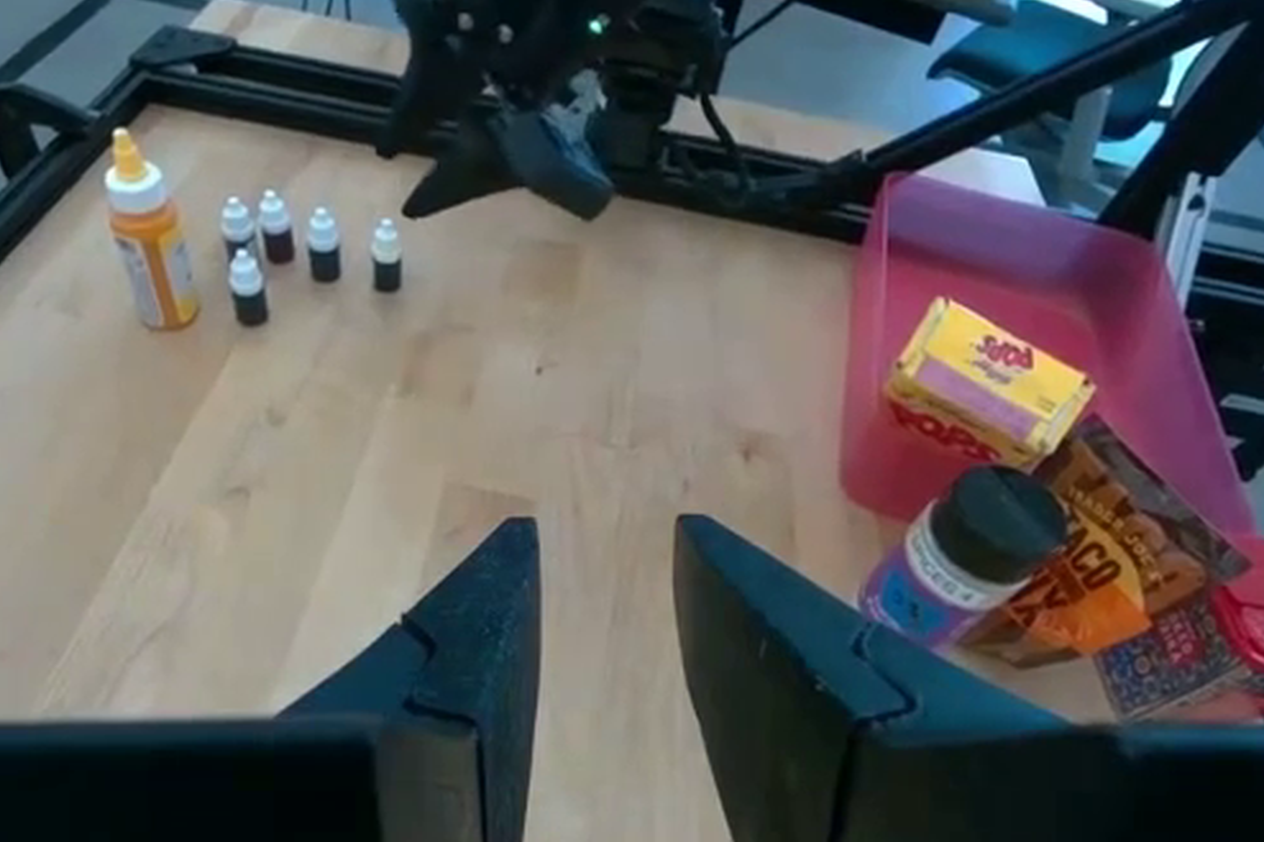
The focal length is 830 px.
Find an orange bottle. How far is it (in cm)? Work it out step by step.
Location: (147, 234)
Opposite edges: (116, 129), (178, 329)
Size in pixels = √((178 - 116)² + (329 - 129)²) = 209 px
Actual size ≈ 11.6 cm
Distance from the camera = focal length · actual size / size in pixels = 830 · 11.6 / 209 = 46.1 cm
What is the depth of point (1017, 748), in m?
0.042
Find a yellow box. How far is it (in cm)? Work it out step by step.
Location: (983, 392)
Opposite edges: (954, 449), (1015, 339)
Size in pixels = √((1015 - 954)² + (449 - 339)²) = 126 px
Actual size ≈ 5.6 cm
Distance from the camera = focal length · actual size / size in pixels = 830 · 5.6 / 126 = 36.9 cm
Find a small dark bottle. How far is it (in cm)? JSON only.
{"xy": [385, 239], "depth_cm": 50.2}
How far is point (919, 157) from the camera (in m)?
0.571
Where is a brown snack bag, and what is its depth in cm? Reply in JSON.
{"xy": [1147, 554], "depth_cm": 33.5}
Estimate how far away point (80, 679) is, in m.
0.347
